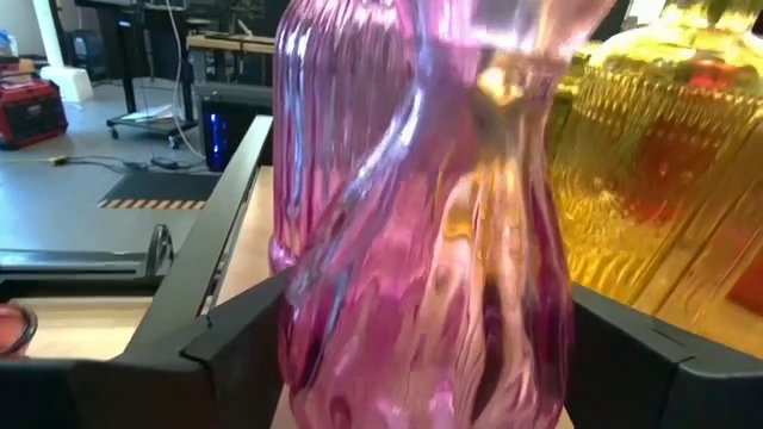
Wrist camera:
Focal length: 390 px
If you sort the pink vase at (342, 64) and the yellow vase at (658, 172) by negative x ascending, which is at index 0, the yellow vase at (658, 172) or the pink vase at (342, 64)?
The yellow vase
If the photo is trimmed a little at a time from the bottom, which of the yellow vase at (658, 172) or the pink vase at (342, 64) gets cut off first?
The yellow vase
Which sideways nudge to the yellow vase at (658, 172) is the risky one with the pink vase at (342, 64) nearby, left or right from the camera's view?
Left
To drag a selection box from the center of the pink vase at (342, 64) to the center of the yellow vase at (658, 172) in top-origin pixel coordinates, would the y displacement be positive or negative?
Positive
